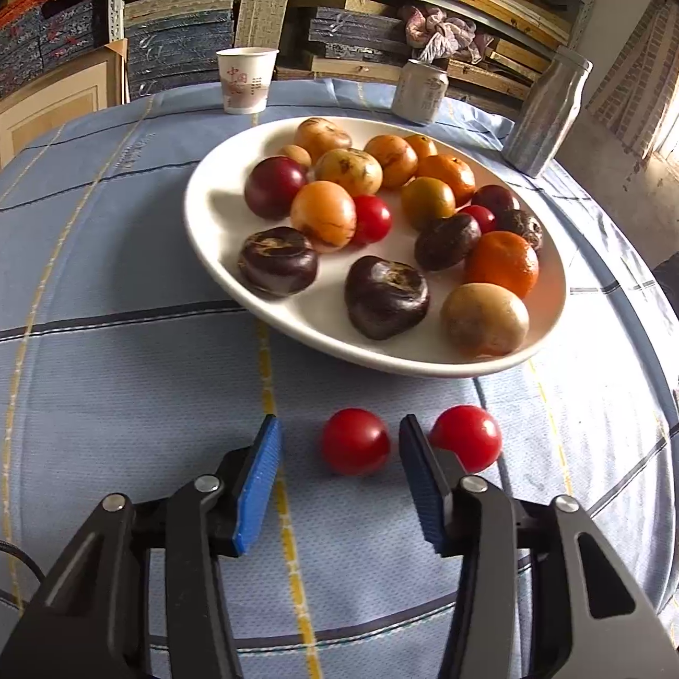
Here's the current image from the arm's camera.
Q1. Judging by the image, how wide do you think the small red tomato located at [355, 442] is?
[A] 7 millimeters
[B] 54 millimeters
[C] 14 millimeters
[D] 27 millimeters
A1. D

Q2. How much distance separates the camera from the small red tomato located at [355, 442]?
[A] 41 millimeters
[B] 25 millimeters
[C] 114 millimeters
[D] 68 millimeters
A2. C

